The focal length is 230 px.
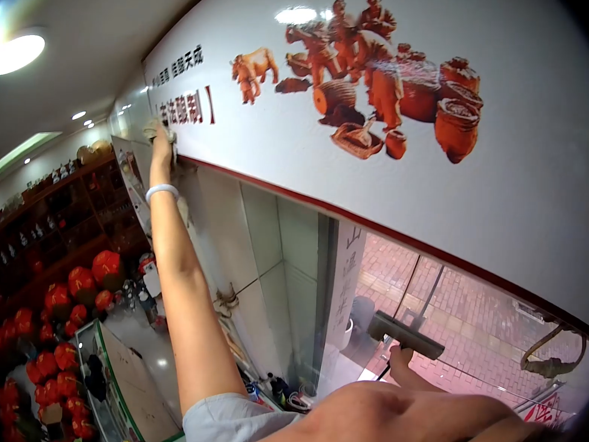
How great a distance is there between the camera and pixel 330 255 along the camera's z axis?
798 millimetres

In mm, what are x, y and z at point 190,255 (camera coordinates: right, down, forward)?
(-144, 48, 298)

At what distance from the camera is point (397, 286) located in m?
3.045

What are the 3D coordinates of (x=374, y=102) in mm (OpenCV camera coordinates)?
(53, -76, 129)

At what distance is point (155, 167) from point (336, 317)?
1.084m

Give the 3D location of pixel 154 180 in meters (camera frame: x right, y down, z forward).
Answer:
(-0.245, -0.071, 0.350)

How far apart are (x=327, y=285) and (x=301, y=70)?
0.836 meters

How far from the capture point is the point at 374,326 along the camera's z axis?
0.535 metres

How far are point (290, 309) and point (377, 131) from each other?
1.160m

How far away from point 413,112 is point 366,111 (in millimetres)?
33

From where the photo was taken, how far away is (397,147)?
0.439 feet

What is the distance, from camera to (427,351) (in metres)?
0.436

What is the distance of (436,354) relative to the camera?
415 mm

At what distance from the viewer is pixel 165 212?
1.013ft

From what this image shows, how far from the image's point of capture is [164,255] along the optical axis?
0.898ft

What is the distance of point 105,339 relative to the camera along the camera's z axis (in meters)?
1.329

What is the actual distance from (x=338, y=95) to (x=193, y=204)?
54.8cm
